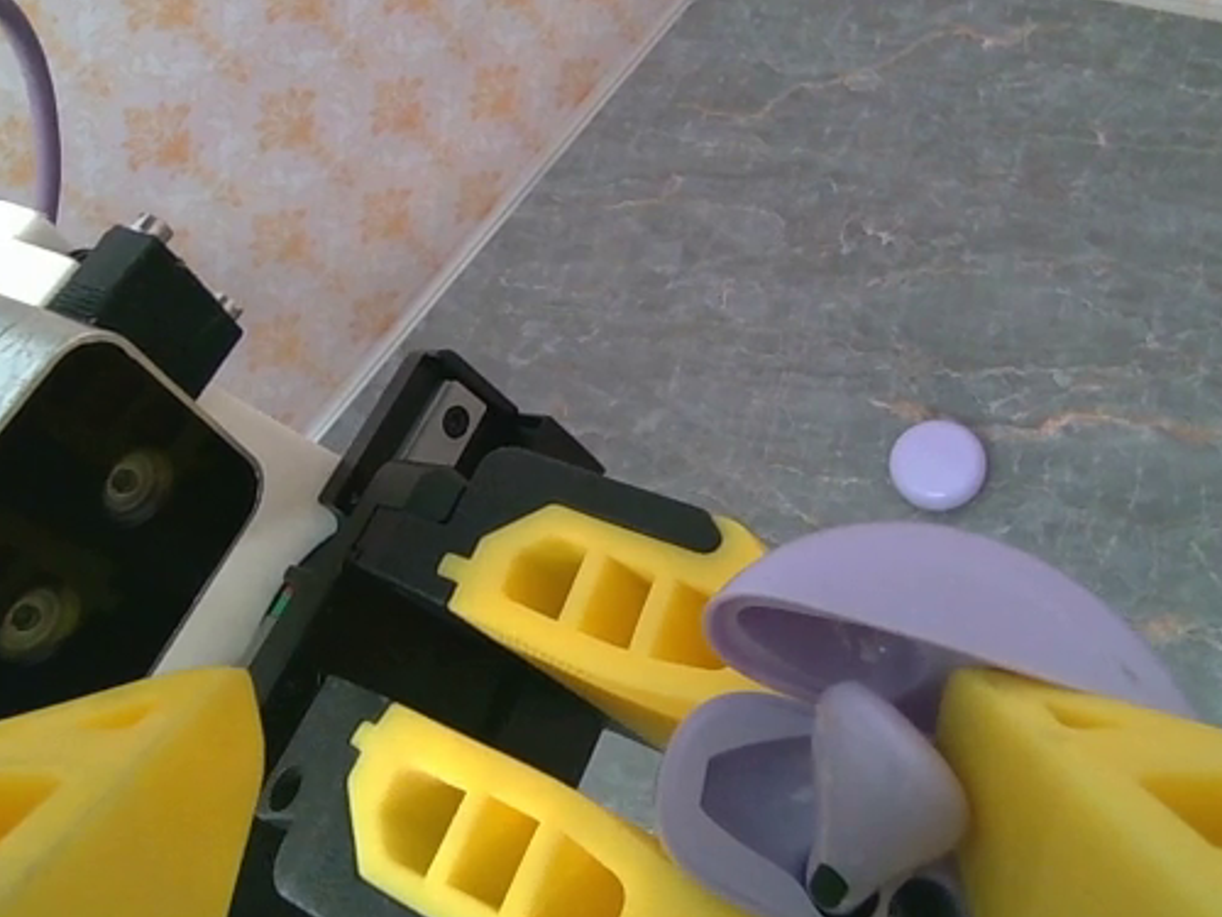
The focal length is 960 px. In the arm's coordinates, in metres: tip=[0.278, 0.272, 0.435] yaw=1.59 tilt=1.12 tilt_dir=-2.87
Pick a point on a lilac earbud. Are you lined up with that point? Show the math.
Lilac earbud: at (890, 798)
Where the gripper would land if it went straight down: (650, 735)
Gap right in the image ≈ 0.025 m
Gap up in the image ≈ -0.008 m
Image right, in the arm's axes = (cos(yaw), sin(yaw)) = (cos(1.59), sin(1.59)) = (-0.019, 1.000)
Image up, in the arm's axes = (-sin(yaw), cos(yaw)) = (-1.000, -0.019)
Move = gap right × image right + gap up × image up = 0.025 × (-0.019, 1.000) + (-0.008) × (-1.000, -0.019) = (0.008, 0.025) m
Goal = tip + move = (0.278, 0.272) + (0.008, 0.025) = (0.286, 0.297) m
Distance to move = √(0.008² + 0.025²) = 0.026 m
Lined up (within 0.02 m)? 0.026 ≥ 0.02, so no
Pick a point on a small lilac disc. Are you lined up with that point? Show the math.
Small lilac disc: at (939, 456)
Where the gripper would land if it went straight down: (650, 735)
Gap right in the image ≈ 0.003 m
Gap up in the image ≈ 0.217 m
Image right, in the arm's axes = (cos(yaw), sin(yaw)) = (cos(1.59), sin(1.59)) = (-0.019, 1.000)
Image up, in the arm's axes = (-sin(yaw), cos(yaw)) = (-1.000, -0.019)
Move = gap right × image right + gap up × image up = 0.003 × (-0.019, 1.000) + 0.217 × (-1.000, -0.019) = (-0.217, -0.001) m
Goal = tip + move = (0.278, 0.272) + (-0.217, -0.001) = (0.061, 0.271) m
Distance to move = √((-0.217)² + (-0.001)²) = 0.217 m
Lined up (within 0.02 m)? 0.217 ≥ 0.02, so no
